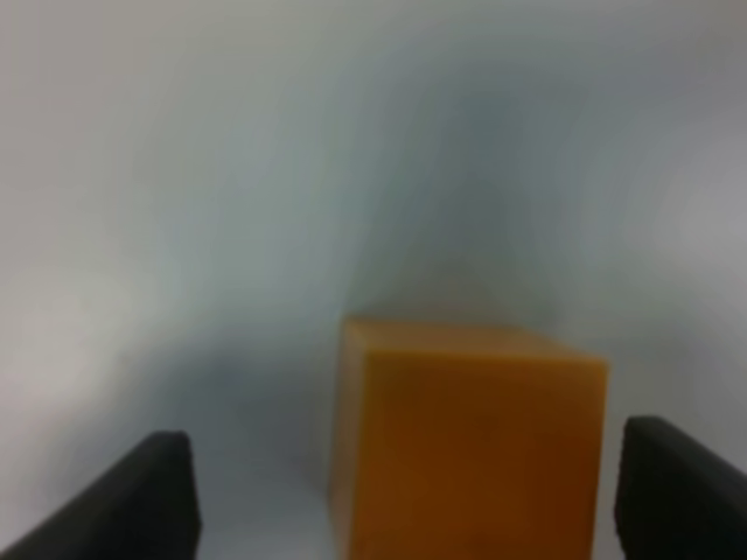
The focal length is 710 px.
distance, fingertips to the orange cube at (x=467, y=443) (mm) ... 14
